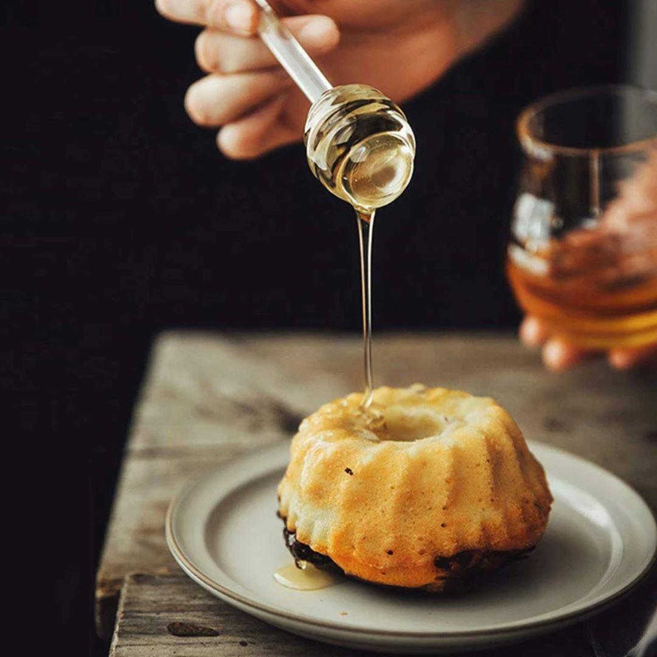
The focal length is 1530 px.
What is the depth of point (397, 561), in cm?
52.8
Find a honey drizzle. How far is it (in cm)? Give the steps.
Position in the image: (367, 298)
Endpoints: (364, 210), (368, 407)
Size in the image = √((368 - 364)² + (407 - 210)²) = 197 px
Actual size ≈ 7.3 cm
Depth = focal length · actual size / size in the image = 1530 · 7.3 / 197 = 56.7 cm
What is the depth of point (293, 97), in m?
0.693
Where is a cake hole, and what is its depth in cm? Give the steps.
Position in the image: (410, 424)
Endpoints: (371, 427), (446, 421)
Size in the image = √((446 - 371)² + (427 - 421)²) = 75 px
Actual size ≈ 2.8 cm
Depth = focal length · actual size / size in the image = 1530 · 2.8 / 75 = 57.1 cm
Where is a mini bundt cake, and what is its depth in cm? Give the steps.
Position in the image: (412, 489)
Endpoints: (278, 489), (548, 489)
Size in the image = 548 - 278 = 270 px
Actual size ≈ 9.5 cm
Depth = focal length · actual size / size in the image = 1530 · 9.5 / 270 = 53.8 cm
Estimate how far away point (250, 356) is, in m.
0.825
